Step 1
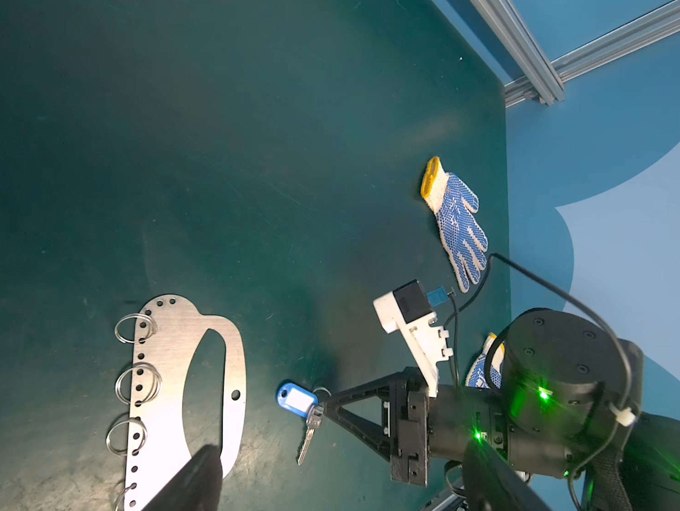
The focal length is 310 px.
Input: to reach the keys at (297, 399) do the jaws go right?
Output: Nope
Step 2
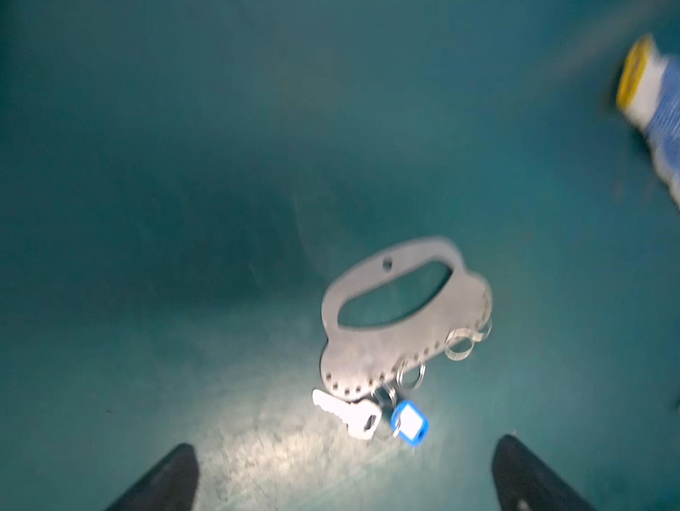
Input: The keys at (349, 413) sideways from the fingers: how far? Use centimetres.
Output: 0.9 cm right
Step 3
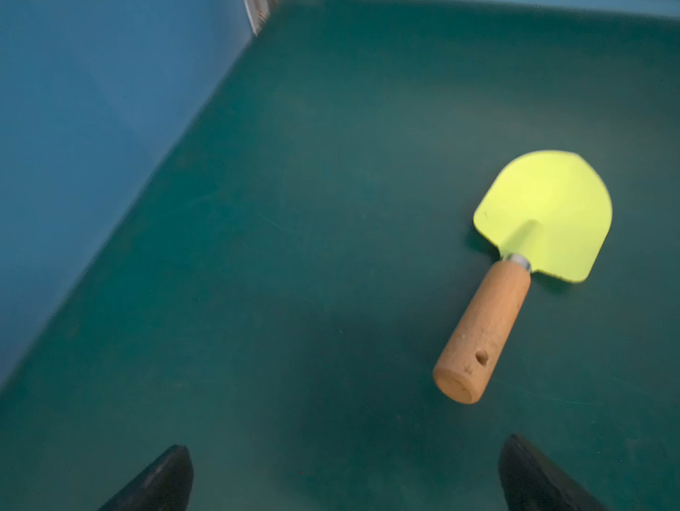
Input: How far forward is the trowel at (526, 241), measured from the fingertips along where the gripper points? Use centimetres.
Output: About 12.1 cm
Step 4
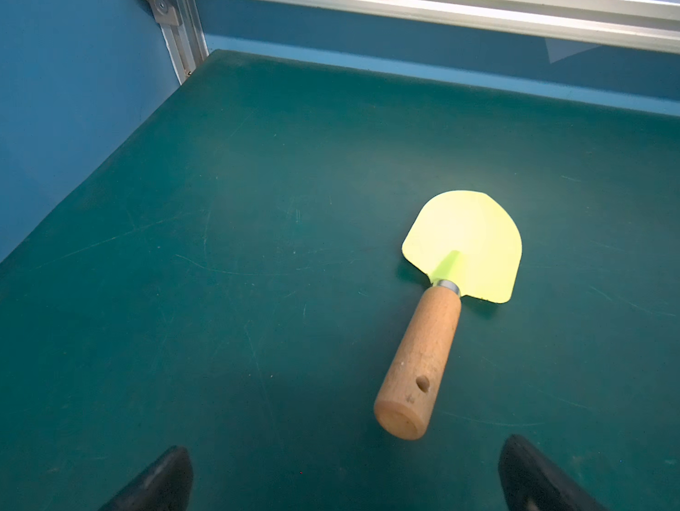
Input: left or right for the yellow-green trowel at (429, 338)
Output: Right
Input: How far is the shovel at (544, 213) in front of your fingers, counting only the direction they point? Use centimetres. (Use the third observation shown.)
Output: About 13.7 cm
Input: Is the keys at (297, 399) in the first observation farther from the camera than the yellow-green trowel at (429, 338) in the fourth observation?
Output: Yep
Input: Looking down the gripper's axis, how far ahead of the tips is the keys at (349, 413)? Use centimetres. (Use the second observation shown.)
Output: About 9.8 cm
